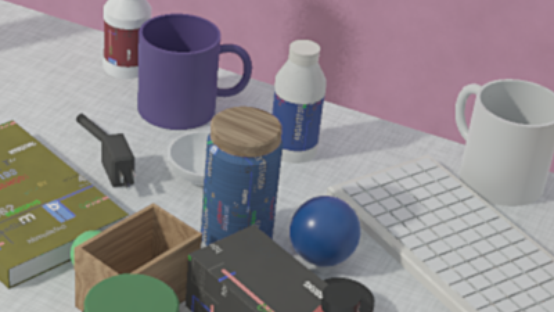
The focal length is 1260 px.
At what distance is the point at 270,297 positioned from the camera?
1055 mm

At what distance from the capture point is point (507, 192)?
1.289 m

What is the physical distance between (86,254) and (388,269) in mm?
298

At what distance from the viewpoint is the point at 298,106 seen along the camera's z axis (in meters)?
1.287

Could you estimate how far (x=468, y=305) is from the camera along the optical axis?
1144 millimetres

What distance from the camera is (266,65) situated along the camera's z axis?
6.076 feet

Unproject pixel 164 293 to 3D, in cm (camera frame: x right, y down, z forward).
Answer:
(-8.8, 10.7, 97.6)

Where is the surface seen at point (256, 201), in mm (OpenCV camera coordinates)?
(-18, 42, 1148)

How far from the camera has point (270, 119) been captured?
1148mm

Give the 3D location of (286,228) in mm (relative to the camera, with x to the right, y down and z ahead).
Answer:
(9, 70, 1236)

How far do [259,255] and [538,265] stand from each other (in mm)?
279

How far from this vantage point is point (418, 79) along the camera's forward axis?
175.7 centimetres

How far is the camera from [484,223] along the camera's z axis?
124.2 centimetres

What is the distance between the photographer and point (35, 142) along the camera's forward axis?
1275mm
